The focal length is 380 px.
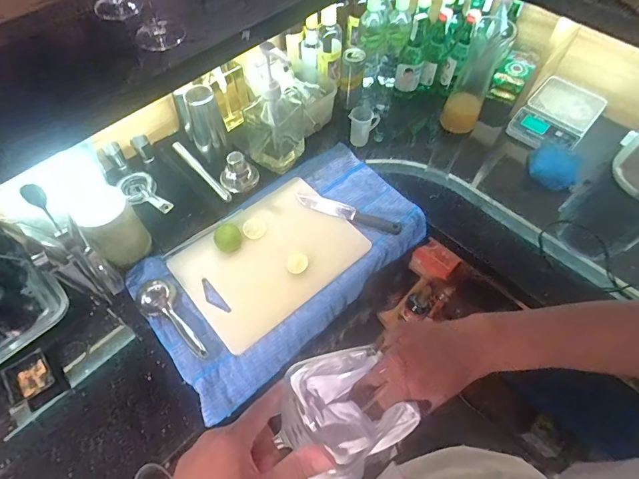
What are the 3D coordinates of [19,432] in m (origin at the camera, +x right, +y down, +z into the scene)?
(-0.483, 0.311, 0.608)

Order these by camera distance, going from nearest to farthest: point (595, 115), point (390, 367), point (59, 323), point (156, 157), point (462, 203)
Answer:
1. point (390, 367)
2. point (59, 323)
3. point (156, 157)
4. point (595, 115)
5. point (462, 203)

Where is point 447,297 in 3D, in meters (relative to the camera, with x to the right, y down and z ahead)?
(0.374, 0.171, 1.106)

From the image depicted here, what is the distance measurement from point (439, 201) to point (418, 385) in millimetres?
997

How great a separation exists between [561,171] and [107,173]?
1043 mm

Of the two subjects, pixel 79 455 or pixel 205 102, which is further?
pixel 205 102

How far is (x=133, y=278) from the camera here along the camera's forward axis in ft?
2.432

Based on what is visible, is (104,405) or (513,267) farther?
(513,267)

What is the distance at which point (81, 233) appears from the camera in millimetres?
635

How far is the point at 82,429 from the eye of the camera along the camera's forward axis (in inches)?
24.26

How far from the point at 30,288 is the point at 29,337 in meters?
0.091

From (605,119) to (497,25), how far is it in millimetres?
374

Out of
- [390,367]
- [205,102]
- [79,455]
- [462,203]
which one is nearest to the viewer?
[390,367]

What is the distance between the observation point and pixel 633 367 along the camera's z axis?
35.4cm

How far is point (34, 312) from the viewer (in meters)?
0.690

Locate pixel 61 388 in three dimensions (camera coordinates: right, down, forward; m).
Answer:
(-0.453, 0.262, 0.664)

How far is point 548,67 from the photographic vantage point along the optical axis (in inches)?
51.93

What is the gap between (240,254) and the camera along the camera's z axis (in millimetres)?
766

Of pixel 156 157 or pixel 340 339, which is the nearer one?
pixel 156 157

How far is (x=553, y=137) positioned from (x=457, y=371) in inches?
32.48

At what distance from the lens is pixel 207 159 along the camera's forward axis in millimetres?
920

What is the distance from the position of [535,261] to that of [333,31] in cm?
88.1

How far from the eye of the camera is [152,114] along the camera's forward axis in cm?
86.5
